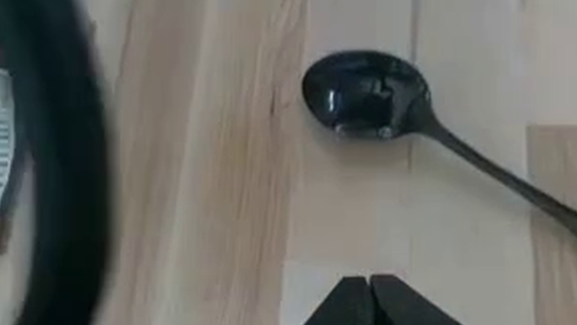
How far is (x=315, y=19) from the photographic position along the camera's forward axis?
0.900 ft

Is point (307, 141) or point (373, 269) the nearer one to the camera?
point (373, 269)

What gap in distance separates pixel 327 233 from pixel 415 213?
33mm

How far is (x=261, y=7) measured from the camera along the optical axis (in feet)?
0.92

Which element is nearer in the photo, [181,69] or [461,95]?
[461,95]

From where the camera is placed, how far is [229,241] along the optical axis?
242 millimetres

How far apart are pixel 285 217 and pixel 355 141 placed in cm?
4.0

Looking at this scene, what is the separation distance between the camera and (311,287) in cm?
23.0

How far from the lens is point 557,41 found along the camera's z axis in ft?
0.83

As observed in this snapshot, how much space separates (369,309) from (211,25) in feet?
0.69

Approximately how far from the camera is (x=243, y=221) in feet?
0.80

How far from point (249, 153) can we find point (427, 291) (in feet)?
0.28

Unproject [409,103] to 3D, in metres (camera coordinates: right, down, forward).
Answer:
(0.045, -0.022, 0.238)

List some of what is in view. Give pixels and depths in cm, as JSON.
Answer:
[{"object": "spoon", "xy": [503, 185], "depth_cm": 23.4}]

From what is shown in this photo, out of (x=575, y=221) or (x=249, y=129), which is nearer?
(x=575, y=221)

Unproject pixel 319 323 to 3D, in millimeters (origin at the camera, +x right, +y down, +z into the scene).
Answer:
(4, 21, 84)

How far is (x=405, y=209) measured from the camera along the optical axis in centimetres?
23.6

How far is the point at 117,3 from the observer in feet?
0.96
